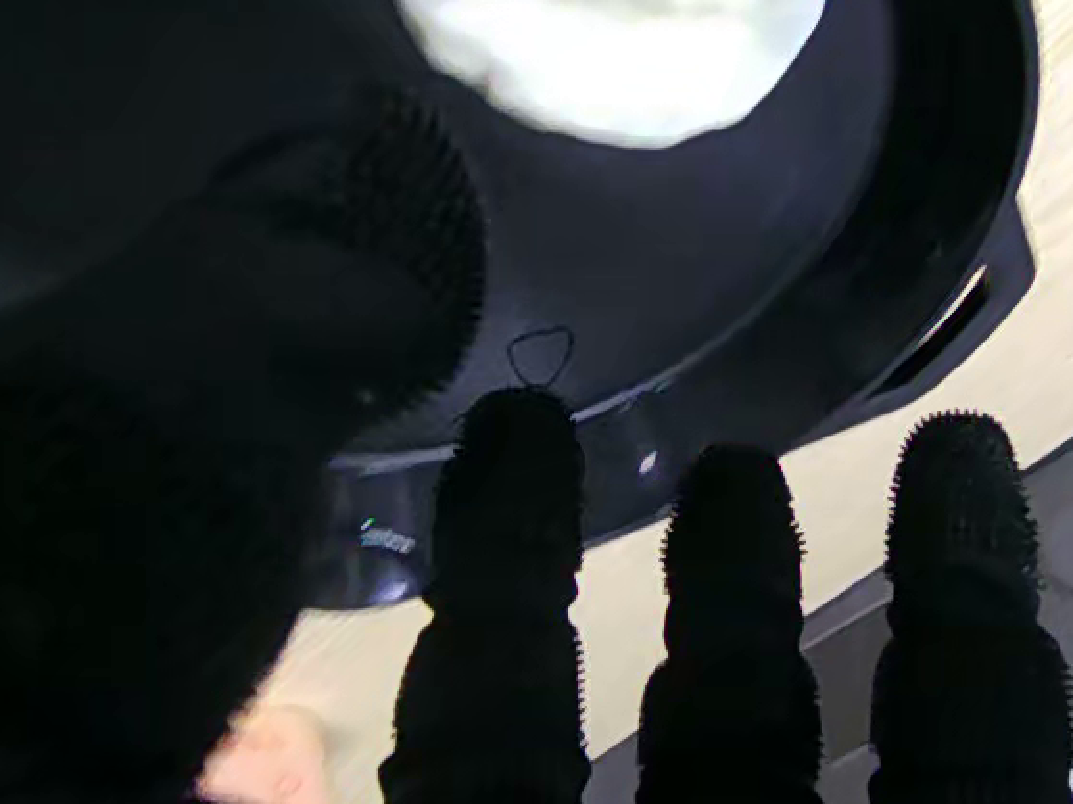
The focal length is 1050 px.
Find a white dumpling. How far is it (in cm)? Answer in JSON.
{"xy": [624, 52], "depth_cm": 18.6}
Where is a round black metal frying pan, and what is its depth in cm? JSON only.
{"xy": [761, 273], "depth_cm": 28.0}
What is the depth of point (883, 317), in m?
0.266
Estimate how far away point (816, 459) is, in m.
0.410
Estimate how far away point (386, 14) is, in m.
0.178
